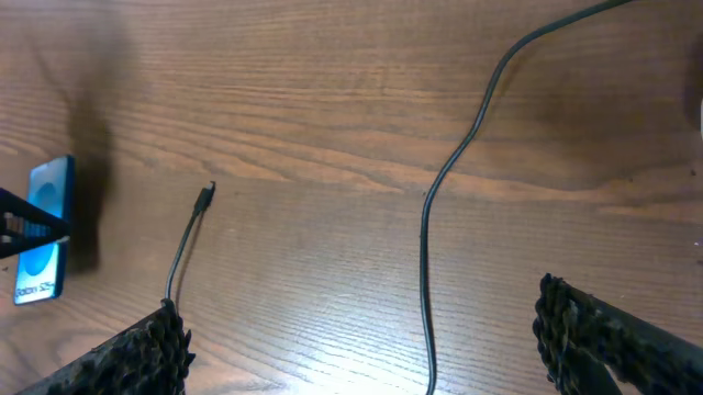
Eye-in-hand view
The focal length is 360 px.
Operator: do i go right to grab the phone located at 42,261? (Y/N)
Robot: N.
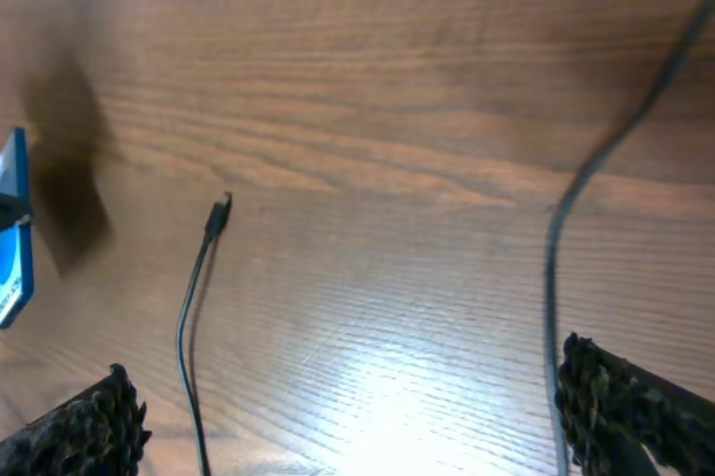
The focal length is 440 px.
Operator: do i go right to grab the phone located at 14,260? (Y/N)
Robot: N.
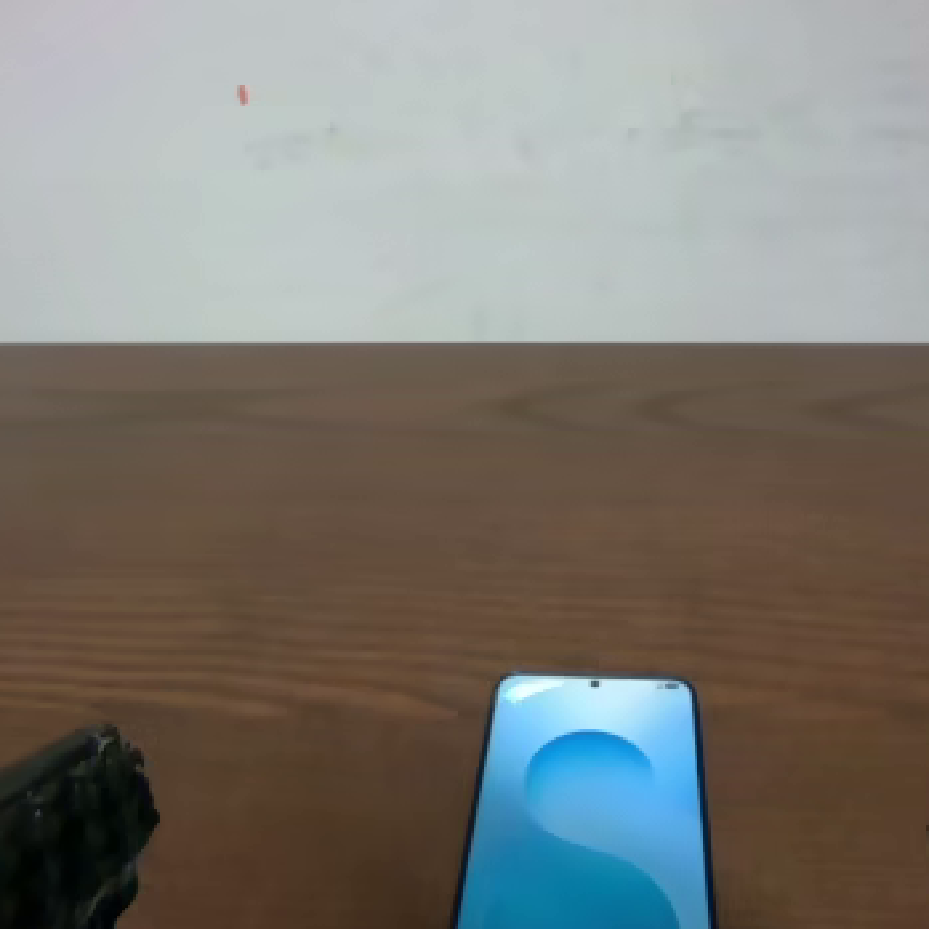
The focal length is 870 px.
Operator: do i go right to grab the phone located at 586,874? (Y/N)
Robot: Y.
